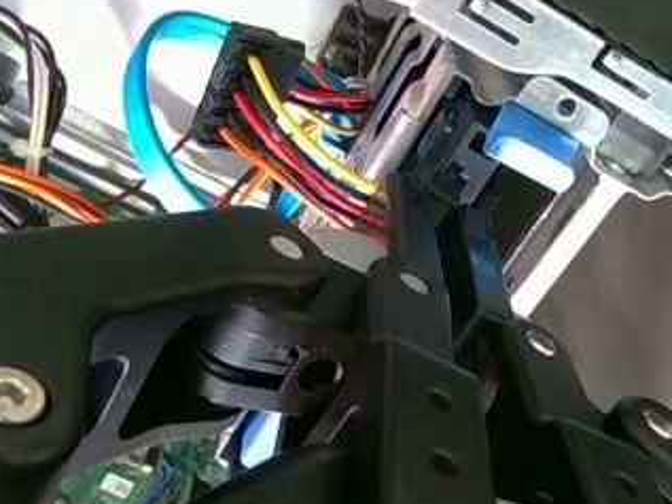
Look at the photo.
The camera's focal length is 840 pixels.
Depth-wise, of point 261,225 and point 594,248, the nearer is point 261,225.
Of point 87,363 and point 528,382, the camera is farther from point 528,382.
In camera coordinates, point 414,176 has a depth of seventeen centimetres.
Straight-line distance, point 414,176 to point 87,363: ten centimetres.
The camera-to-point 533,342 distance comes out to twelve centimetres.
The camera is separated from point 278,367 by eleven centimetres.
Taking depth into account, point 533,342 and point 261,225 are four centimetres apart.
